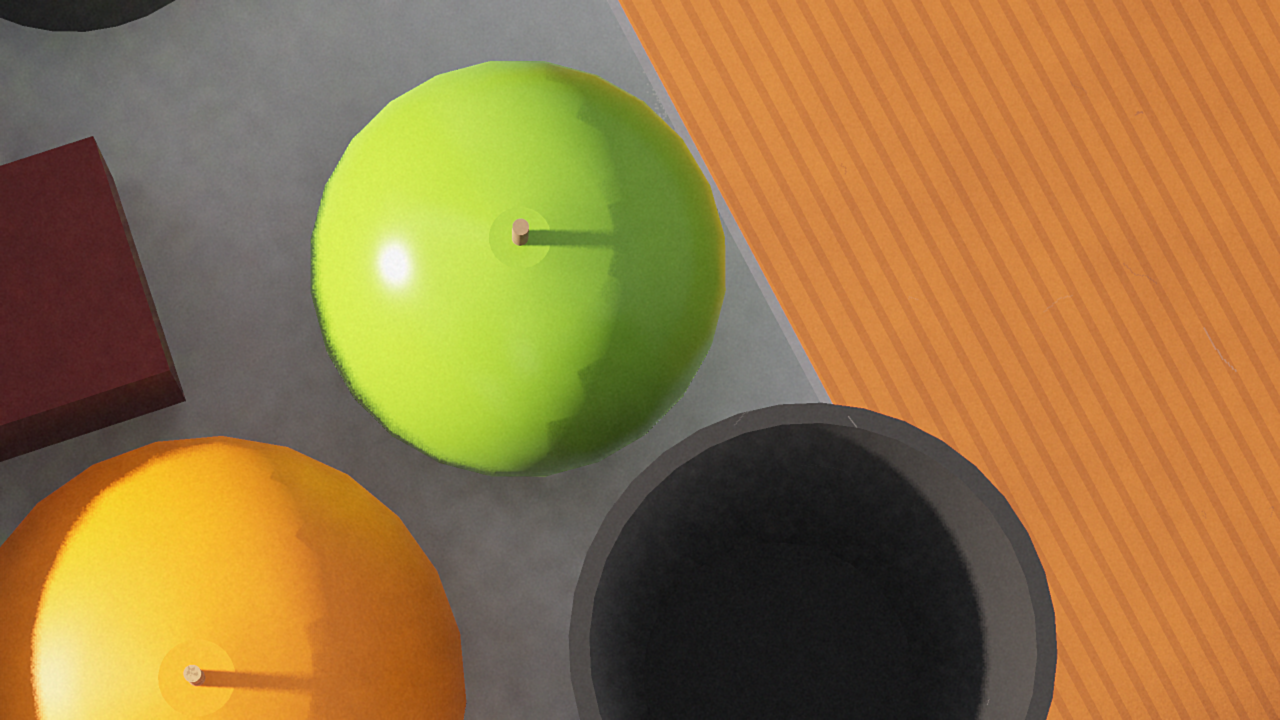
Estimate depth: the spot at 572,223. (in centimetres) Just the number. -> 65.9
How far would I have to move to get from the spot at 353,243 to the spot at 154,537 in a straight line? (in centimetres) Just the number. -> 5.7
i need the depth for the spot at 68,273
(in centimetres) Just the number. -> 67.6
Find the depth of the spot at 353,243. (in centimetres) Just the number. -> 66.7
closer one? the spot at 1042,480 / the spot at 707,396 -> spot at 707,396
Distance of the spot at 154,537 from the lens? (in centimetres) Just the number. -> 64.3
